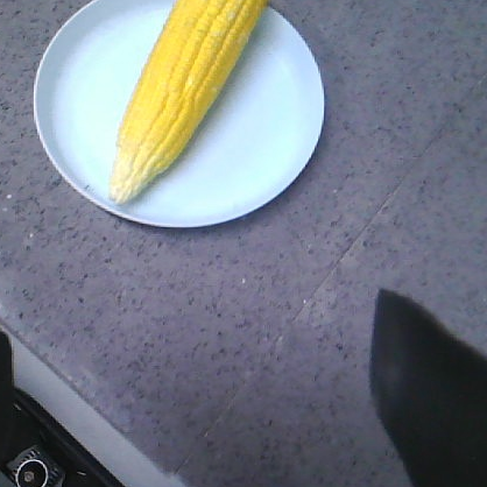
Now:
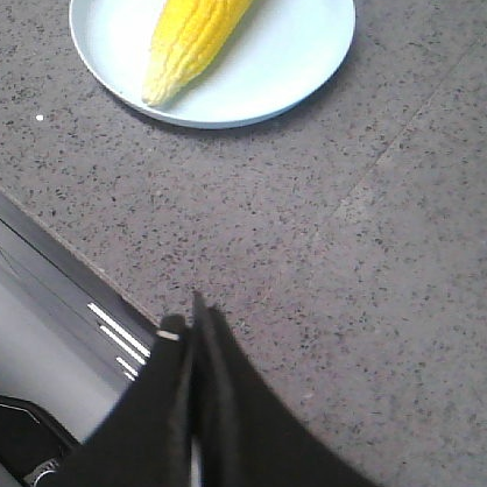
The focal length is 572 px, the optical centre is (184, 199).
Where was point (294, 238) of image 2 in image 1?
[257, 343]
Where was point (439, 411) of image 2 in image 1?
out of view
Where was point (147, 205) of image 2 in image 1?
[114, 307]
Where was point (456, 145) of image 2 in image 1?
[418, 242]
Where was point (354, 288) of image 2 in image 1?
[313, 396]
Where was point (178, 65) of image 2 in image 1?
[145, 166]
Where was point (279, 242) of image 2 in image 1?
[242, 348]
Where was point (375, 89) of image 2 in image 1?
[342, 178]
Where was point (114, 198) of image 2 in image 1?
[81, 299]
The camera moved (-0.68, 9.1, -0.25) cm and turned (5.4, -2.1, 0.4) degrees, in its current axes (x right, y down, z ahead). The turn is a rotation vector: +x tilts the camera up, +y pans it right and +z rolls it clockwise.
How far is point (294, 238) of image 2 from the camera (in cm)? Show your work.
In image 1: (257, 343)
Lens distortion: small
Corrected for the turn = (257, 343) rotated by (-5.4, 2.1, -0.4) degrees = (282, 402)
Parallax in y = 402 - 238 = 164 px
Pixels from centre = 402 - 199 = 203 px
Depth = (focal length * move down - pixels from centre * move ahead) / parallax = (572 * 9.1 - 203 * (-0.25)) / 164 = (5205.2 - (-50.75)) / 164 = 5255.95 / 164 = 32.0 cm
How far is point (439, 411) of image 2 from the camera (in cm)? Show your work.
In image 1: out of view, so can't triangulate
Depth ≈ 27.8 cm
